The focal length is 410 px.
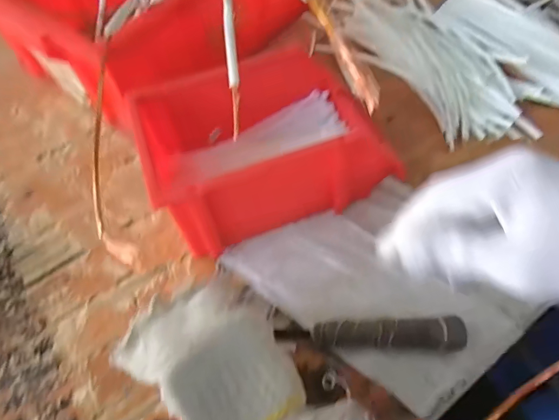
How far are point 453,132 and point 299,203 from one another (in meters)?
0.228

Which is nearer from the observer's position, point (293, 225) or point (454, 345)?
point (454, 345)

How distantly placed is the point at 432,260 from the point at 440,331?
5.63 inches

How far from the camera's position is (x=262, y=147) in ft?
1.690

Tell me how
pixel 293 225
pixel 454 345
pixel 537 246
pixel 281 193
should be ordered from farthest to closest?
pixel 293 225 > pixel 281 193 > pixel 454 345 > pixel 537 246

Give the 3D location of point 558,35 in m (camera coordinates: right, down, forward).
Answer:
(0.376, -0.235, 0.554)

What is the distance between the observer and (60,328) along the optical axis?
407mm

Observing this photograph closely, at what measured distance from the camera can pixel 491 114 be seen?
20.15 inches

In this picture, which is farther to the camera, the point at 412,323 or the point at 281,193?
the point at 281,193

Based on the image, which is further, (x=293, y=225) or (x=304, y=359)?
(x=293, y=225)

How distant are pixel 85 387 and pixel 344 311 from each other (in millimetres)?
245

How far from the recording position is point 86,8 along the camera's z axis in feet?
2.209

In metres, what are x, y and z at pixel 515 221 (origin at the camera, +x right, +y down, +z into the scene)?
(0.127, 0.006, 0.220)

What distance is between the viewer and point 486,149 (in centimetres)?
50.7

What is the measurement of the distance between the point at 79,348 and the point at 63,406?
0.050 metres

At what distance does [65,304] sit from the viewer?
42.3 cm

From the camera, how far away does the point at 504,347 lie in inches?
14.73

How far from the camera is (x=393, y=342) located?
351 mm

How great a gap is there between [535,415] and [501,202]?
3.359 ft

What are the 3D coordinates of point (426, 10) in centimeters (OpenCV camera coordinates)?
(22.8, -30.9, 63.8)

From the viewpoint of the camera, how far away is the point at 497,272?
222 mm

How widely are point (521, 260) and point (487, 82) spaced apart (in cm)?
40.0

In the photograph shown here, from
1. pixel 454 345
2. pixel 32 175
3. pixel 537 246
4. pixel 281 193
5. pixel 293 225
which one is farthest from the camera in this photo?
pixel 32 175
